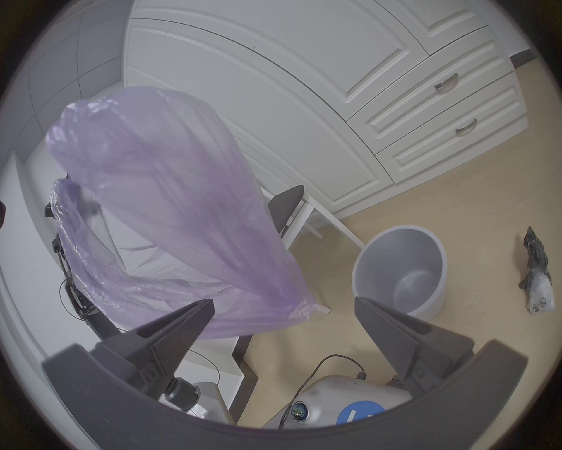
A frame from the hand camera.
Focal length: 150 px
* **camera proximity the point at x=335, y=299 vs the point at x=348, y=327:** The point at x=348, y=327.
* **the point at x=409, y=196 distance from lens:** 0.58 metres.
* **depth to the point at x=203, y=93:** 0.53 metres.
